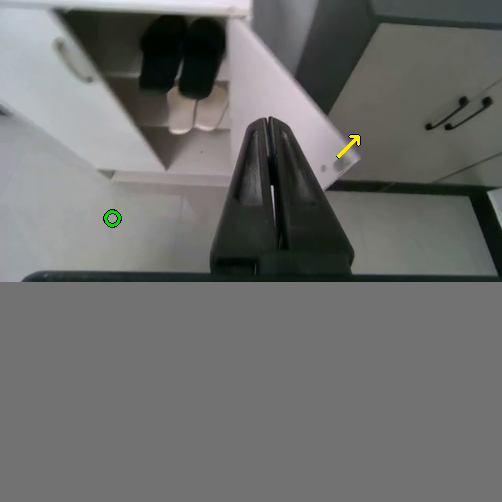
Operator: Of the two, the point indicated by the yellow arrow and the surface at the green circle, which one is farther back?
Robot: surface at the green circle
